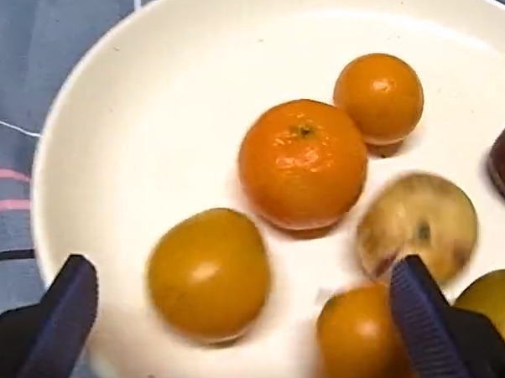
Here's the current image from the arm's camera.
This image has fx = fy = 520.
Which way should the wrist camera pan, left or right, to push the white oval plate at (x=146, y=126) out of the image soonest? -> right
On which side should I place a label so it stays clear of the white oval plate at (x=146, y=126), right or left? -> right
